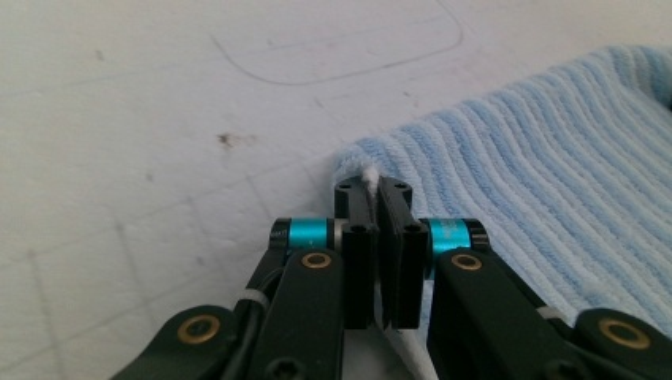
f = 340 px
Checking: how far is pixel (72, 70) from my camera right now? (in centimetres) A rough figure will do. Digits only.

12

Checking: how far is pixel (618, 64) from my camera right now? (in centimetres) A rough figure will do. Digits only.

21

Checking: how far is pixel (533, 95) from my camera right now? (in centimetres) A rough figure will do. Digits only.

18

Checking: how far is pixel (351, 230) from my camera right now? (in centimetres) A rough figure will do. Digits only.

8

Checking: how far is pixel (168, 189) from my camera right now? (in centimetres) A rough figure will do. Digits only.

10

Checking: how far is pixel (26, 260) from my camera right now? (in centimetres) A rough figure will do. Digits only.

8

